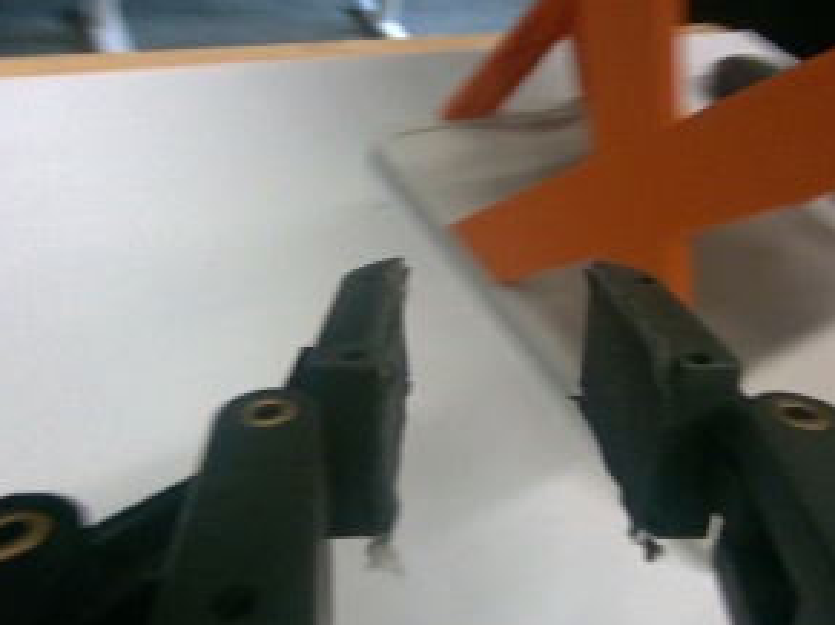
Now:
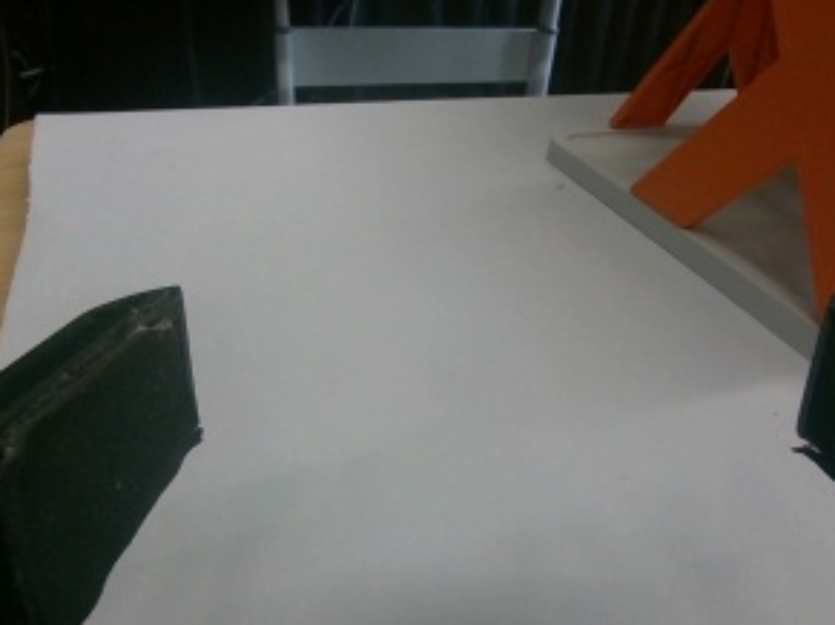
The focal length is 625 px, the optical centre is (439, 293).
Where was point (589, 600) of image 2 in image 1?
out of view
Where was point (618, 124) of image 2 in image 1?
[448, 116]
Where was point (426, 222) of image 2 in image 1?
[226, 272]
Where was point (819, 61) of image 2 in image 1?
[623, 181]
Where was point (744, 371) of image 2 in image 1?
[534, 464]
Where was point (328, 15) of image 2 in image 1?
out of view
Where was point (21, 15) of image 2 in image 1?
out of view
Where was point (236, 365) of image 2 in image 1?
out of view
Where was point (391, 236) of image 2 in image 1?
[184, 299]
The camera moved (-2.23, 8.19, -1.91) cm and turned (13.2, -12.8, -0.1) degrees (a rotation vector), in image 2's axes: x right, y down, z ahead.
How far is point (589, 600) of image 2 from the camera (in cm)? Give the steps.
In image 1: out of view, so can't triangulate
Depth by eye ≈ 13.8 cm
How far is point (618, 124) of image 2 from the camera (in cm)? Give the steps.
In image 1: (448, 116)
Lens distortion: small
Without the rotation = (448, 116) rotated by (-13.2, 12.8, 0.1) degrees = (588, 262)
Parallax in y = 262 - 124 = 138 px
Pixels from centre = 262 - 293 = -31 px
Depth = (focal length × move down - pixels from centre × move ahead) / parallax = (625 × 8.19 - (-31) × (-1.91)) / 138 = (5118.75 - 59.21) / 138 = 5059.54 / 138 = 36.7 cm
